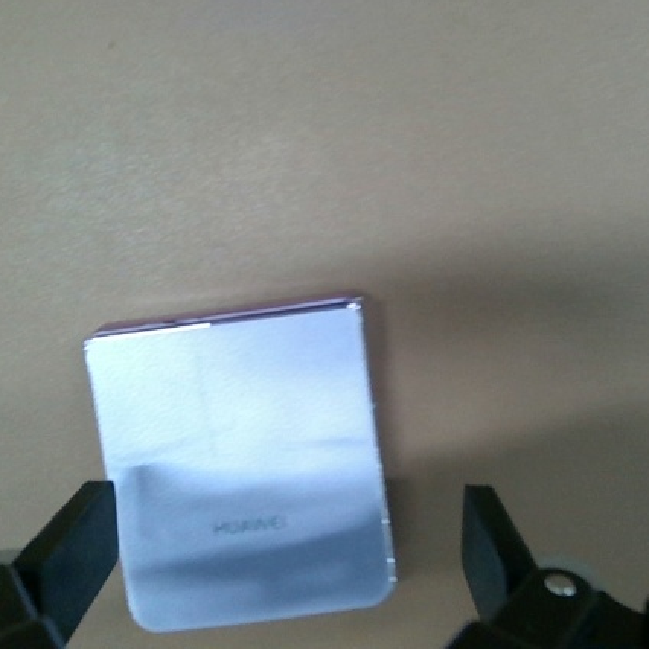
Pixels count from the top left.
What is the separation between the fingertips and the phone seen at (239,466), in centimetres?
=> about 1.9 cm
